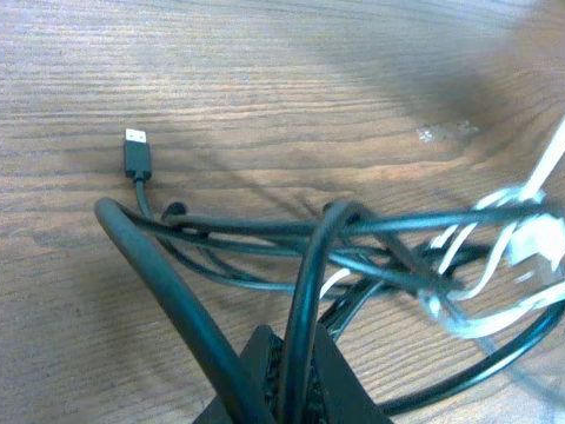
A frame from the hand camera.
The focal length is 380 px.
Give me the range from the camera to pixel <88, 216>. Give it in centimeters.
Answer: 22.2 cm
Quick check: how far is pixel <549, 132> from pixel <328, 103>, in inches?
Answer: 11.3 in
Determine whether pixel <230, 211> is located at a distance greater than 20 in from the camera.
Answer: No
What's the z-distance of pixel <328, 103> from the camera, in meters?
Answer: 0.329 m
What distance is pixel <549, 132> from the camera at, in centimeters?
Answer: 43.2 cm
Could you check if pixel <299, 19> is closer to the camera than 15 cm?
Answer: No
